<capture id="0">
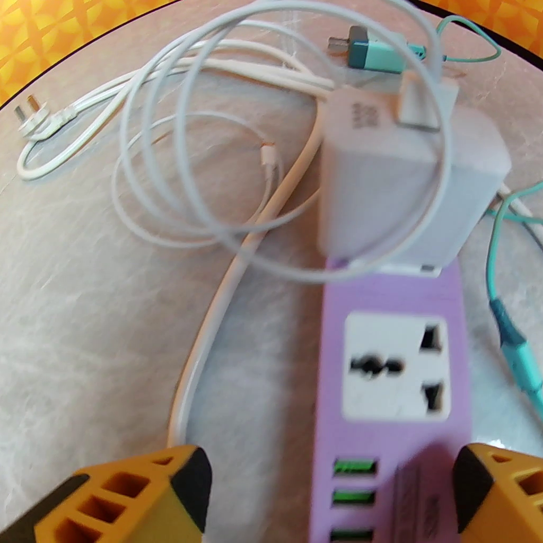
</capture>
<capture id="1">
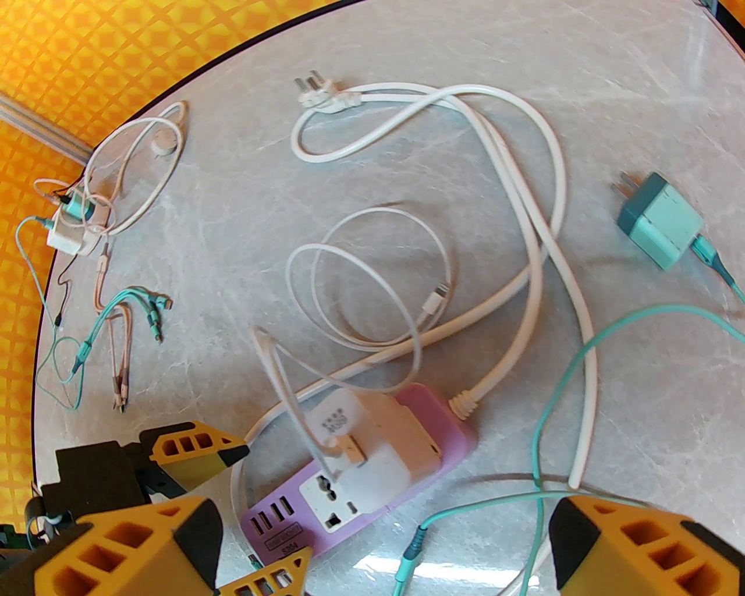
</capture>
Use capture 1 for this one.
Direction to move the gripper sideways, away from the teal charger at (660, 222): left.
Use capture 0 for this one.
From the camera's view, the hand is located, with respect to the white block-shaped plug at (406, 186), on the left.
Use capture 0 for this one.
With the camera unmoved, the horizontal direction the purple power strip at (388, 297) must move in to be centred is left.
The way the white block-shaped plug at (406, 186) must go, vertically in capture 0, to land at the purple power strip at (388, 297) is down.
